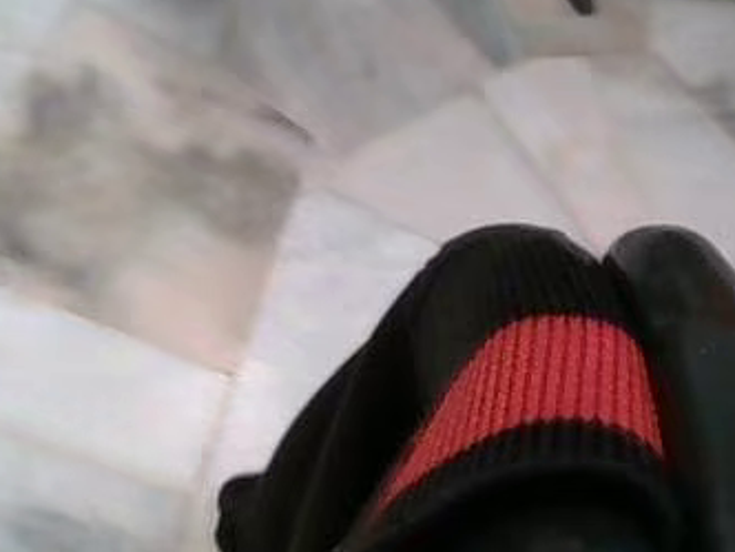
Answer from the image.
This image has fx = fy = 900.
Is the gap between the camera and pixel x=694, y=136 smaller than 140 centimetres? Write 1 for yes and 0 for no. 1
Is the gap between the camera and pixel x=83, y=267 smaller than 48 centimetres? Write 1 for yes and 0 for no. 0
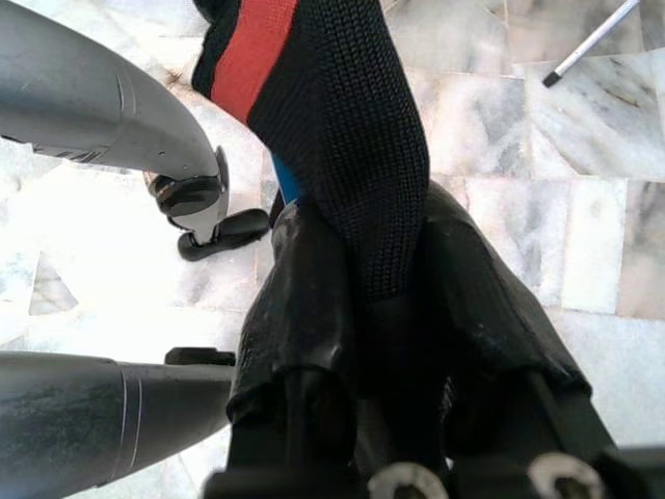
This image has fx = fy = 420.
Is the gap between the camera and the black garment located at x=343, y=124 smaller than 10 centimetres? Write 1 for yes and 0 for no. 1
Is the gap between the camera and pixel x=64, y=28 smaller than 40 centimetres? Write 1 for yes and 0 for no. 1
